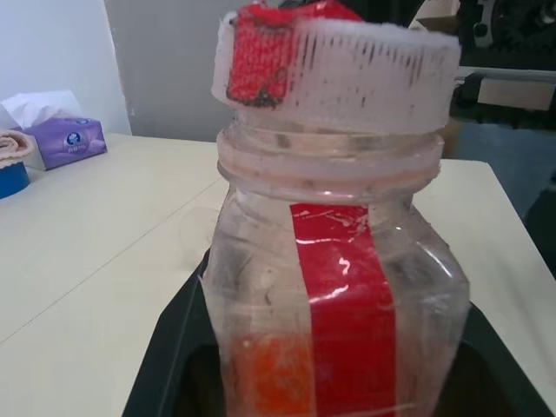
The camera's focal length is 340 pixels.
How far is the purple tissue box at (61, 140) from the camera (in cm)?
57.9
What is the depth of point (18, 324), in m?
0.261
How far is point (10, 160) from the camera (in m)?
0.470
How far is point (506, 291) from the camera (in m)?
0.282
